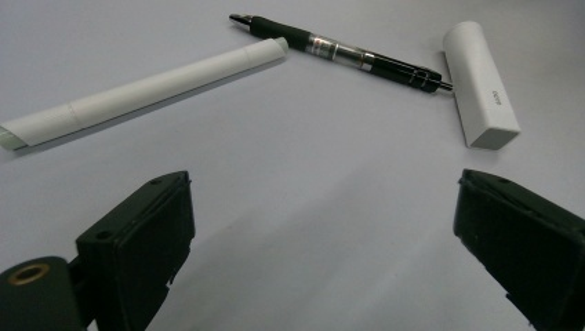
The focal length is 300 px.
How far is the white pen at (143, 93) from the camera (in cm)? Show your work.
Actual span ≈ 1.2 cm
Edges: (139, 81), (147, 104)
Span in pixels = sqrt((147 - 139)^2 + (104 - 81)^2) = 24 px
Depth = focal length * actual span / span in pixels = 300 * 1.2 / 24 = 15.0 cm
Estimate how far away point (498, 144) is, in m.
0.164
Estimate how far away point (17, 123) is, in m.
0.127
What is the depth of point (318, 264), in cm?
12.5
